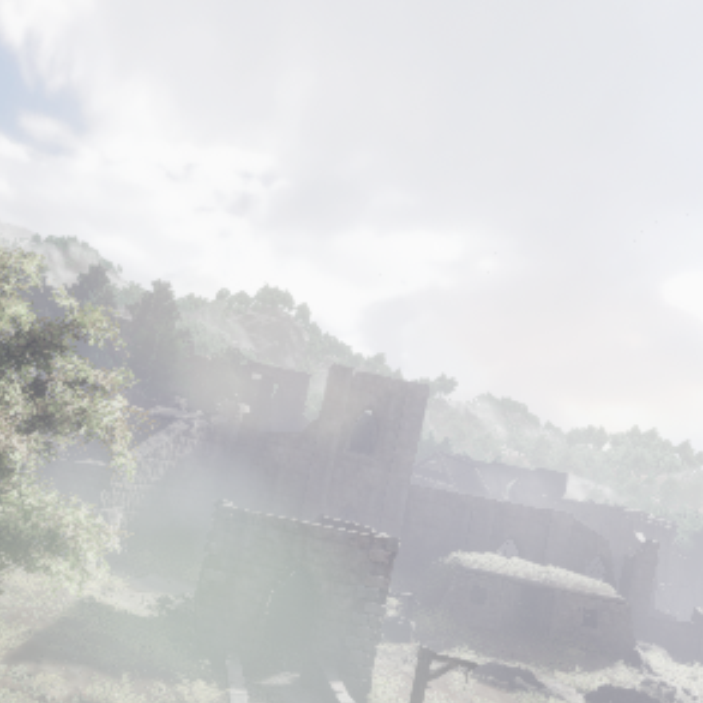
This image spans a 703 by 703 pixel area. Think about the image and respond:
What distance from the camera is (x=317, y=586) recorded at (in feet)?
80.2

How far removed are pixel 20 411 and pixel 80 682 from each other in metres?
8.03

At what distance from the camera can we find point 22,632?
64.1ft

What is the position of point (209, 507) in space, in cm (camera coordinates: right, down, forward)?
(-842, 936, 4360)

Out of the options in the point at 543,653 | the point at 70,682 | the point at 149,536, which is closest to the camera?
the point at 70,682

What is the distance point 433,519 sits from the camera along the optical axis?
4660cm

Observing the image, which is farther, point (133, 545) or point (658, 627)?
point (658, 627)

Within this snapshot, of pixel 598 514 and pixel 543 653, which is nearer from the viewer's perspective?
pixel 543 653

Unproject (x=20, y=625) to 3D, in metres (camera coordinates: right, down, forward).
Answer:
(-9.36, 7.80, 19.77)

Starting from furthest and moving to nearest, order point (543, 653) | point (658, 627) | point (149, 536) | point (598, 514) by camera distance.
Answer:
point (598, 514), point (658, 627), point (149, 536), point (543, 653)

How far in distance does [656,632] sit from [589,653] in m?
13.0

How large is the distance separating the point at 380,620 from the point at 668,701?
1682 cm

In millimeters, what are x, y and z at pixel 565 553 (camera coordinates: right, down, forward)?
(12282, 12349, 47403)

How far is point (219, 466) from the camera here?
44.1 metres

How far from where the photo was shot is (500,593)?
38.3 m

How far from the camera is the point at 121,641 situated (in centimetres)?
2062

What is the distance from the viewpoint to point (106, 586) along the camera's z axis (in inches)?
1122

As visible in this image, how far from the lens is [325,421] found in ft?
151

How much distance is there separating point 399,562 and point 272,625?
1758 cm

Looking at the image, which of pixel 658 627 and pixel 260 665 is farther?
pixel 658 627

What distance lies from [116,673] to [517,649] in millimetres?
22880

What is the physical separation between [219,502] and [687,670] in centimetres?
2844

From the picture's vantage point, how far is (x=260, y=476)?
45.0m
